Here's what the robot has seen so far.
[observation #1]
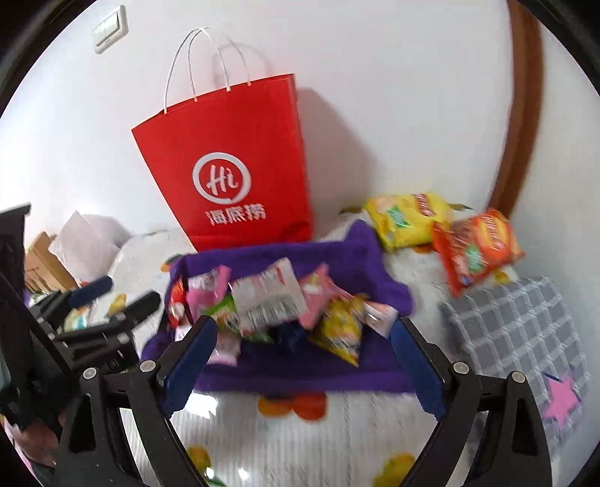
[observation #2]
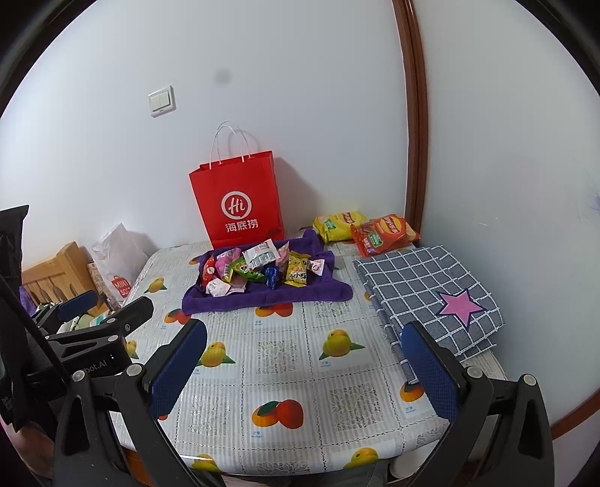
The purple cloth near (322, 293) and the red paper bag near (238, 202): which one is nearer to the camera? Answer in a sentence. It's the purple cloth.
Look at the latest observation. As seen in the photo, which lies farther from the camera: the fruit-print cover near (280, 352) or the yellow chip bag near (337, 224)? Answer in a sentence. The yellow chip bag, it's more distant.
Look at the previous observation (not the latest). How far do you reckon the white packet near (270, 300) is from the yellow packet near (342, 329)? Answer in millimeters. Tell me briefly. Best guess: 84 mm.
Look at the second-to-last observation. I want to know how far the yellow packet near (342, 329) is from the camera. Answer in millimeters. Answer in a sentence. That's 241 mm.
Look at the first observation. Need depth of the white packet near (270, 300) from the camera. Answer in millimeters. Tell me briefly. Approximately 242 mm.
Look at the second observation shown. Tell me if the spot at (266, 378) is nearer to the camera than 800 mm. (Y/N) Y
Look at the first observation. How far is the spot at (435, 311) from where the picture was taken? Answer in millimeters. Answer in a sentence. The camera is 289 mm from the spot at (435, 311).
